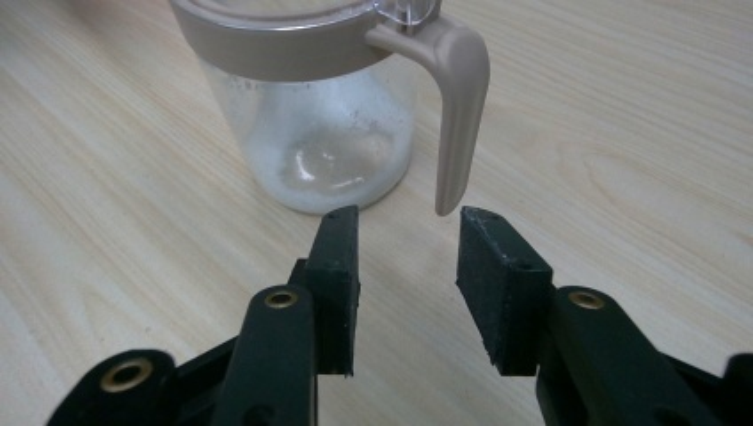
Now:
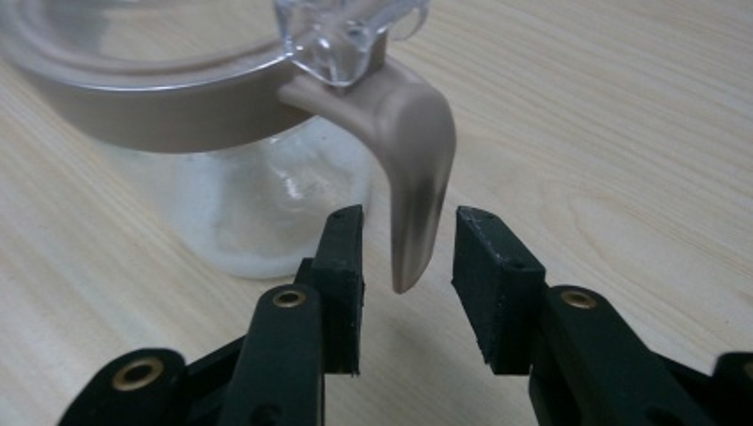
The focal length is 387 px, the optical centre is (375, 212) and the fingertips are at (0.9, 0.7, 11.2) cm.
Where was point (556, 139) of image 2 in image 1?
[573, 108]
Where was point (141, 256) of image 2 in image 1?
[223, 198]
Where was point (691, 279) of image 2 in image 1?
[692, 221]
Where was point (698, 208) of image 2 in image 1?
[701, 164]
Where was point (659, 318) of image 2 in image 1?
[662, 251]
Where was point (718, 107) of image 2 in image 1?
[723, 80]
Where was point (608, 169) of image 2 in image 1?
[619, 133]
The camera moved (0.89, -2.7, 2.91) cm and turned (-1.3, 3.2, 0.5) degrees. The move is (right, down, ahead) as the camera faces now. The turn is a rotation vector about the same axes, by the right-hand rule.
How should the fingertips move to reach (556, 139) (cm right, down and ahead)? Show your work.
Match in image 1: (573, 108)
Lens distortion: small
With the camera's turn undone = (573, 108) rotated by (1.3, -3.2, -0.5) degrees = (547, 100)
Disparity in y = 100 - 139 = -39 px
Pixels from centre = 100 - 212 = -112 px
Depth = (focal length × move down - pixels from centre × move ahead) / disparity = (387 × (-2.7) - (-112) × 2.91) / (-39) = (-1044.9 - (-325.92)) / (-39) = -718.98 / (-39) = 18.4 cm
Right of the camera = (x - centre x) × depth / focal length = (556 - 375) × 18.4 / 387 = 8.6 cm
Down from the camera = (y - centre y) × depth / focal length = (139 - 212) × 18.4 / 387 = -3.5 cm
From the fingertips = (right, down, depth) - fingertips = (8.6, -3.5, 18.4) - (0.9, 0.7, 11.2) = (7.7, -4.2, 7.2) cm
Between the fingers? no
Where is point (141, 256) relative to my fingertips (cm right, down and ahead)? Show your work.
Match in image 1: (223, 198)
Lens distortion: small
With the camera's turn undone = (223, 198) rotated by (1.3, -3.2, -0.5) degrees = (197, 190)
Disparity in y = 190 - 256 = -66 px
Pixels from centre = 190 - 212 = -22 px
Depth = (focal length × move down - pixels from centre × move ahead) / disparity = (387 × (-2.7) - (-22) × 2.91) / (-66) = (-1044.9 - (-64.02)) / (-66) = -980.88 / (-66) = 14.9 cm
Right of the camera ≈ -9.2 cm
Down from the camera ≈ 1.7 cm
From the fingertips = (right, down, depth) - fingertips = (-9.2, 1.7, 14.9) - (0.9, 0.7, 11.2) = (-10.1, 1.0, 3.7) cm
Between the fingers? no
